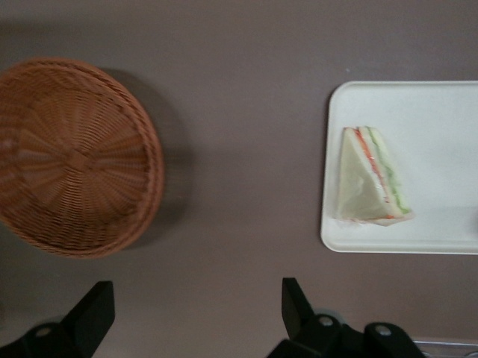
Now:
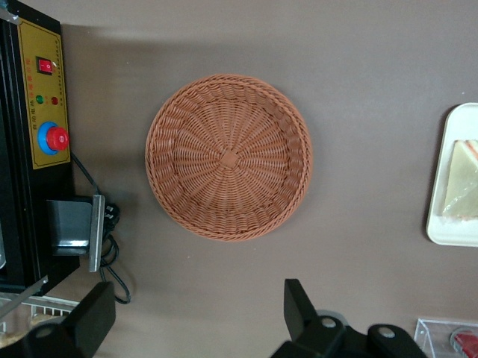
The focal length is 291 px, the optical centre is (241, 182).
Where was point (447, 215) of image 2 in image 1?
[343, 218]
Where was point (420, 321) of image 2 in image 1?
hidden
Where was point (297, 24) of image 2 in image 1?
out of view
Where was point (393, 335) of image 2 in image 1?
on the gripper
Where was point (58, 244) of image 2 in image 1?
out of view
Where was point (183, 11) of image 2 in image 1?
out of view
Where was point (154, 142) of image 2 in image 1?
out of view
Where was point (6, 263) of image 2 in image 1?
out of view
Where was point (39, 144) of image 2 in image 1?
out of view
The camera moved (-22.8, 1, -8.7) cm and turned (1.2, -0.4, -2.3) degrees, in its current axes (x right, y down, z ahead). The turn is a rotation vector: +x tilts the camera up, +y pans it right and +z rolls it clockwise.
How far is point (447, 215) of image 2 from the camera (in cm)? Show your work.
Match in image 1: (343, 218)
Lens distortion: small
Without the rotation = (343, 218) rotated by (-1.2, 0.4, 2.3) degrees = (344, 228)
Shift in x = 344 - 447 = -103 px
Pixels from centre = 344 - 241 = 103 px
Depth = (focal length * move right - pixels from centre * move ahead) / shift = (291 * (-22.8) - 103 * (-8.7)) / (-103) = (-6634.8 - (-896.1)) / (-103) = -5738.7 / (-103) = 55.7 cm
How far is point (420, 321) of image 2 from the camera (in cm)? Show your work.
Match in image 1: hidden, so can't triangulate
Depth ~ 59.9 cm
